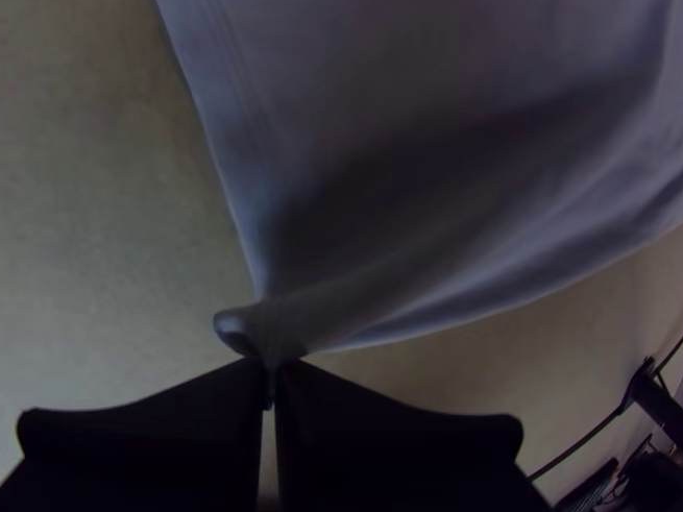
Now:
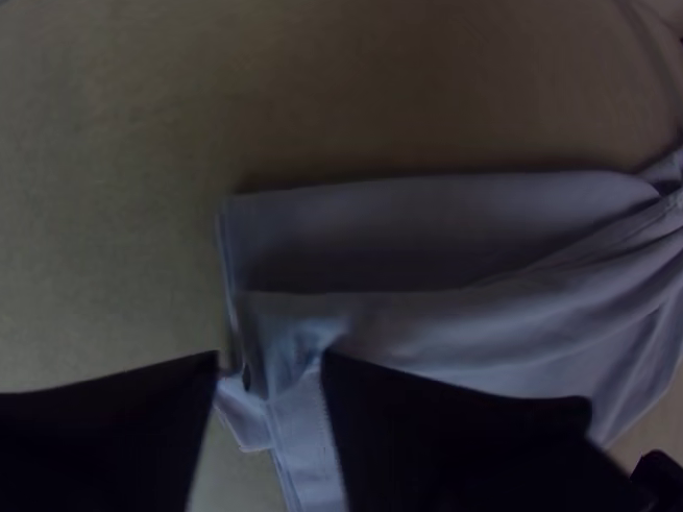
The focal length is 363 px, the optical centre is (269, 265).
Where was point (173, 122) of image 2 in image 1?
out of view
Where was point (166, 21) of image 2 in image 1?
out of view
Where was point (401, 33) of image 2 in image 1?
out of view
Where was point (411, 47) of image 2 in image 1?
out of view
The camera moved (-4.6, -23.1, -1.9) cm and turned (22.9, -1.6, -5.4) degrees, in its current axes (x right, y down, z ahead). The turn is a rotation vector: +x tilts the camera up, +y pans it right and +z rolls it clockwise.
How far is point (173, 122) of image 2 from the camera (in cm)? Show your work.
Match in image 1: out of view, so can't triangulate
Depth by eye ≈ 14.7 cm
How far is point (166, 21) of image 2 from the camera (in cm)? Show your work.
Match in image 1: out of view, so can't triangulate
Depth by eye ≈ 15.0 cm
